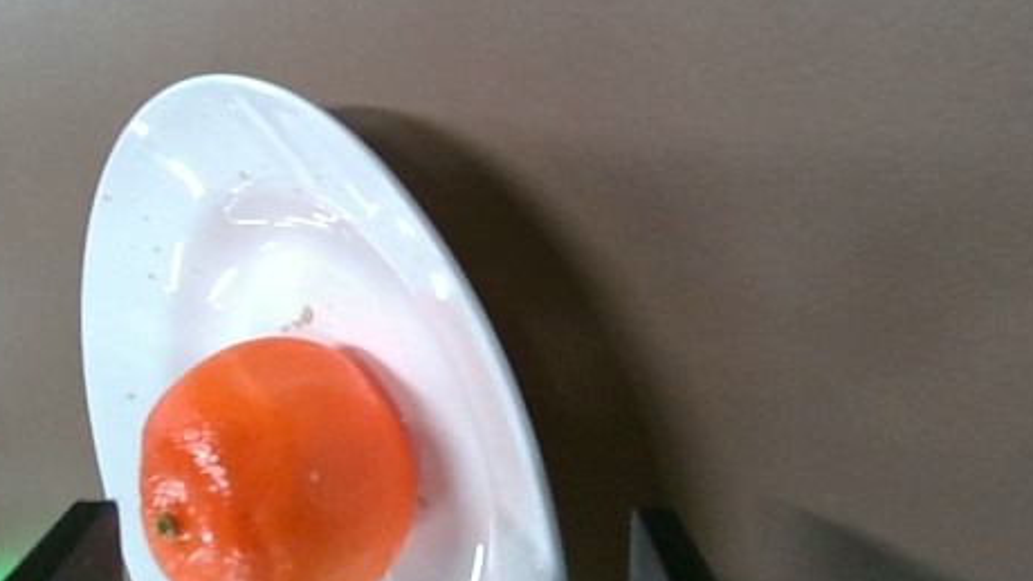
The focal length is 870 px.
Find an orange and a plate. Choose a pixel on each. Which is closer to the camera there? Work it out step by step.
Orange: pixel (279, 463), depth ≈ 20.2 cm
Plate: pixel (248, 218), depth ≈ 26.7 cm
Comparison: 20.2 < 26.7
Closer: orange
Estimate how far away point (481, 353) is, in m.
0.165
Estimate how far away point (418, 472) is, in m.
0.229
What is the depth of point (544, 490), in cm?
15.9
